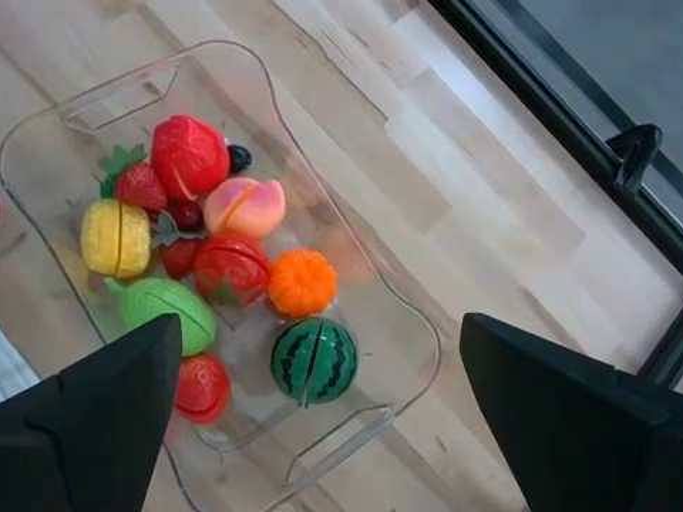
A gripper closing on the striped melon at <315, 360> needs an opening of about 6.0 cm.
In this image, the depth of the striped melon at <315, 360> is roughly 30.4 cm.
